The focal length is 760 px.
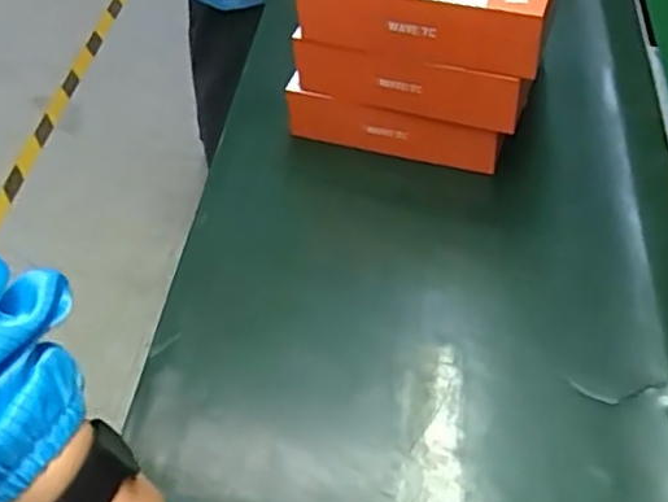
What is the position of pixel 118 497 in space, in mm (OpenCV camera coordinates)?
(-93, 106, 344)

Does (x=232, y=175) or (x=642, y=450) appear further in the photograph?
(x=232, y=175)

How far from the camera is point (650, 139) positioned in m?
0.629

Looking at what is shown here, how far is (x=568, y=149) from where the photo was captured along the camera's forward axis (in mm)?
634

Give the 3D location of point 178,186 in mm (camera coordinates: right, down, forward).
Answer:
(-347, -147, 1695)

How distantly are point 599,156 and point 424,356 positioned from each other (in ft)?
0.753

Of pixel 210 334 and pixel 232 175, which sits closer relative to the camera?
pixel 210 334

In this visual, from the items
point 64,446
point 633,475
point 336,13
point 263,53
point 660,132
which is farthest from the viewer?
point 263,53

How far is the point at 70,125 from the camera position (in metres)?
1.819

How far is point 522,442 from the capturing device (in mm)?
487

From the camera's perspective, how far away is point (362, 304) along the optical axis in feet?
1.887

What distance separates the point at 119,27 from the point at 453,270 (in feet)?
5.466

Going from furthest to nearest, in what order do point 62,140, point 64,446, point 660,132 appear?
point 62,140
point 660,132
point 64,446

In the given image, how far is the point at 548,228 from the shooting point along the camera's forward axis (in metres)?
0.589

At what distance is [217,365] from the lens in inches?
21.21

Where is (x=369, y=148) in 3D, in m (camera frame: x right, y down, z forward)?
(0.031, -0.091, 0.663)

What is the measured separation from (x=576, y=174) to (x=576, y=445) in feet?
0.754

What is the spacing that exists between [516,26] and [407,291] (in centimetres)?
21.0

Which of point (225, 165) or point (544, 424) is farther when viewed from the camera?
point (225, 165)

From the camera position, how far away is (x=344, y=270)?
0.601m

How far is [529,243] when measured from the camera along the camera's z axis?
58.6cm

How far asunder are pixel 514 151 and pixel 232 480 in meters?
0.357

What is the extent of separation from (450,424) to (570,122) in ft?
0.964
